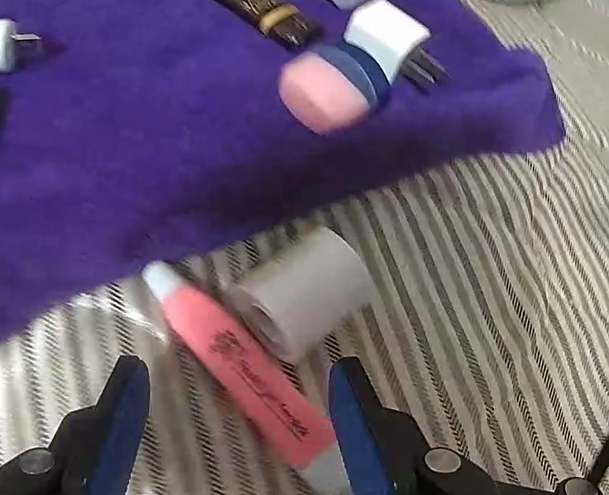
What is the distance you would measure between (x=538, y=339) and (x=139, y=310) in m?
0.15

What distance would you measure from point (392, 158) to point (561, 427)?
12.1 cm

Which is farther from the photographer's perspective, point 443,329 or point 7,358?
point 443,329

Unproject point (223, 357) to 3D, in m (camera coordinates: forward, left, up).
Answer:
(0.132, 0.022, -0.031)

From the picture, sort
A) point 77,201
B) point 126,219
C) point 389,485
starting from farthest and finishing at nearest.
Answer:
point 77,201
point 126,219
point 389,485

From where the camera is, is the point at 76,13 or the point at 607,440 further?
the point at 76,13

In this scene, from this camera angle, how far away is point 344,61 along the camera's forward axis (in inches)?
7.04

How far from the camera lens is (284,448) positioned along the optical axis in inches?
4.89

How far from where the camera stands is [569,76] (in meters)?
0.27

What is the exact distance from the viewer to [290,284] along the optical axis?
0.13 metres

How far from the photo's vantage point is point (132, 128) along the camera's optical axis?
0.547 feet

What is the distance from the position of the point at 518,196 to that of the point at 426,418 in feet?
0.35

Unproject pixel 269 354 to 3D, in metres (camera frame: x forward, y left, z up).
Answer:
(0.145, 0.010, -0.033)

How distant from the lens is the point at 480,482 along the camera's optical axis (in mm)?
73

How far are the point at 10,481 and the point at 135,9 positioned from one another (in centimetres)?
20.6

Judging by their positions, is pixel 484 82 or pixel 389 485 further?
pixel 484 82

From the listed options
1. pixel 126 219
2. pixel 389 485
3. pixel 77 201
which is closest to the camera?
pixel 389 485

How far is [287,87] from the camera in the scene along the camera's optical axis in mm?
177

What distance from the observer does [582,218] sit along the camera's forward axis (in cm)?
20.9

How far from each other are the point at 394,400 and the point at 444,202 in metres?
0.08

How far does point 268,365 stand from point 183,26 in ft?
0.51

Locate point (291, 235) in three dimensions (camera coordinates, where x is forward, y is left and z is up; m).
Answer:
(0.166, 0.004, 0.004)

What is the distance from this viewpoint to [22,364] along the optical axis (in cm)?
12.6
